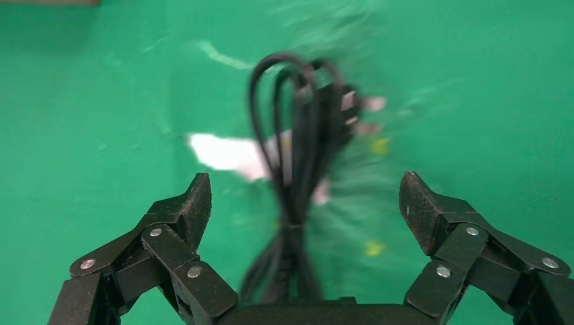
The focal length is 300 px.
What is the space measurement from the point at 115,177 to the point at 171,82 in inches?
3.76

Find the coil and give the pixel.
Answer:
(298, 156)

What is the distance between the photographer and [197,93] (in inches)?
8.97

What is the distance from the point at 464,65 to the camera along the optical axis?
0.608ft

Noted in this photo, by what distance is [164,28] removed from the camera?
0.232m

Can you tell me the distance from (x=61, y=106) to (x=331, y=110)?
0.241 meters

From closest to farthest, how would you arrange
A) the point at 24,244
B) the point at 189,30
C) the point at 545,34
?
the point at 545,34 → the point at 189,30 → the point at 24,244

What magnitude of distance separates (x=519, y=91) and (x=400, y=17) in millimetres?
86

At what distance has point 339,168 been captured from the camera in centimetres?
20.7

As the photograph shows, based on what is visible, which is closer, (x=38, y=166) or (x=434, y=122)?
(x=434, y=122)

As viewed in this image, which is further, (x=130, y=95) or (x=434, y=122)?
(x=130, y=95)

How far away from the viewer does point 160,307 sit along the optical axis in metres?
0.252

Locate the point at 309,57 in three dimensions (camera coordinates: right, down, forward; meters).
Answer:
(0.015, -0.077, 0.207)

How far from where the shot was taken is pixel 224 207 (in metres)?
0.229

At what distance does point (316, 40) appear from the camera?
205 millimetres

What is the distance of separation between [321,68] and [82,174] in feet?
0.736

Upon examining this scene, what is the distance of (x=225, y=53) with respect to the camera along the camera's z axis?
0.724 ft

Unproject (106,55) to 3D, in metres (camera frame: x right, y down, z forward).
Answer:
(-0.152, -0.093, 0.245)
